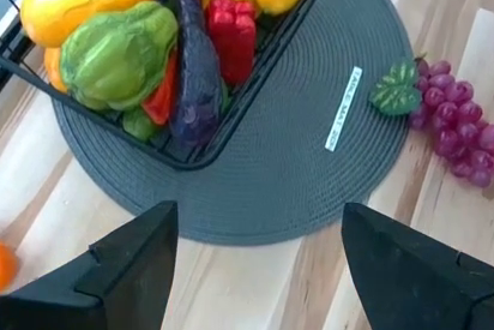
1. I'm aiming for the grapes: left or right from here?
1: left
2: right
2: right
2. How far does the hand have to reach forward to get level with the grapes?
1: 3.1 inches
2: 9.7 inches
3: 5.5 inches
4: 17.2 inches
2: 9.7 inches
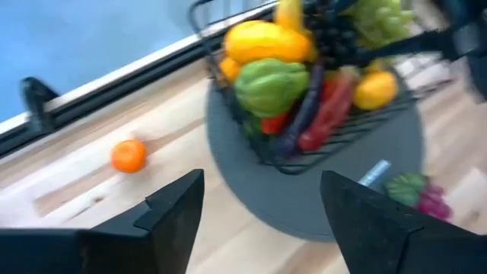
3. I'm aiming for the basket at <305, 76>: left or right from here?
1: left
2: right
2: right
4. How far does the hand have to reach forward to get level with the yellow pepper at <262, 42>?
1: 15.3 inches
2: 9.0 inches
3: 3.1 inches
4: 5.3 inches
2: 9.0 inches
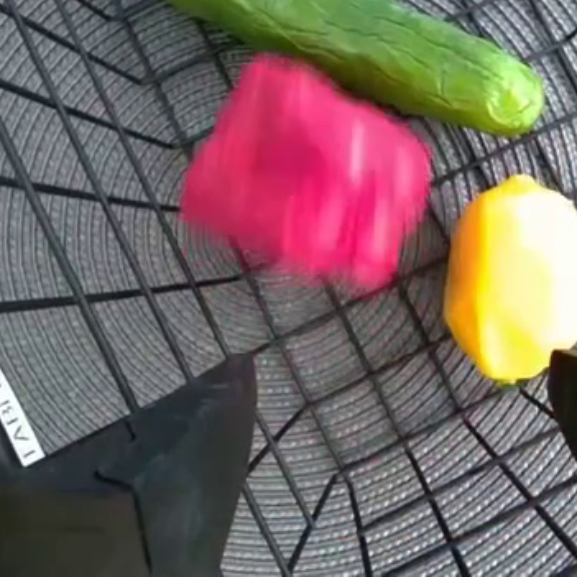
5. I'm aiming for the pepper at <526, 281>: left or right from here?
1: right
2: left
1: right
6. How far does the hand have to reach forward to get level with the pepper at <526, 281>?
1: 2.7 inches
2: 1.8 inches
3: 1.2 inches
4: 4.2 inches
1: 2.7 inches
